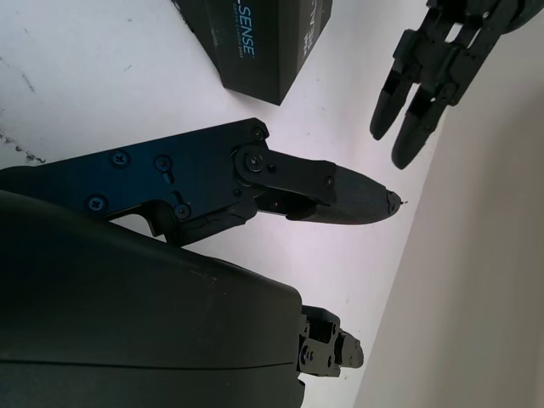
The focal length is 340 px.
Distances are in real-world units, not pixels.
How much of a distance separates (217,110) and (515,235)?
94.2 cm

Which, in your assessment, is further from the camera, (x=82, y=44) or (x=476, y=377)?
(x=476, y=377)

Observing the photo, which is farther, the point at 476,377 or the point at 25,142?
the point at 476,377

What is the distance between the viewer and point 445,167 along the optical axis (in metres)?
0.946

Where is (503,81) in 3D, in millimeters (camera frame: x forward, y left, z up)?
(1010, -686, 377)

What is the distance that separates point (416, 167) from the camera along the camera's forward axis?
0.690m

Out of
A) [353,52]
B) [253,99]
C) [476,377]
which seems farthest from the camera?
[476,377]

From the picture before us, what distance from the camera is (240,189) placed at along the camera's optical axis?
3.44 inches

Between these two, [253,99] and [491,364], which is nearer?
[253,99]

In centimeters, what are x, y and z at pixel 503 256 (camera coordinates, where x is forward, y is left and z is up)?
(85.9, -58.3, -13.4)

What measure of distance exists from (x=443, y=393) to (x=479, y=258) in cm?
34.6

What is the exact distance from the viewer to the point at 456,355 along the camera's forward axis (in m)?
0.767

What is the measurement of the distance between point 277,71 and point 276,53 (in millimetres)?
12

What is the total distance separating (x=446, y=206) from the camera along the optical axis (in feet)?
2.949

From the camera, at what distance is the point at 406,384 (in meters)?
0.753

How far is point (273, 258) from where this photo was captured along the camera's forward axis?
31.0cm

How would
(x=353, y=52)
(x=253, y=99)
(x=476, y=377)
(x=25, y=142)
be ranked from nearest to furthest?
(x=25, y=142), (x=253, y=99), (x=353, y=52), (x=476, y=377)

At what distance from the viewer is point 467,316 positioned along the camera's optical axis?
2.620ft

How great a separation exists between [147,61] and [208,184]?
128 millimetres

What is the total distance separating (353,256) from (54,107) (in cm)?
41.5

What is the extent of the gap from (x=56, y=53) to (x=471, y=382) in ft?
3.021

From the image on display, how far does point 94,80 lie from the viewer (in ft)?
0.510

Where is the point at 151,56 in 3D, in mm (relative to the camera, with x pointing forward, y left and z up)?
(176, 68, 79)
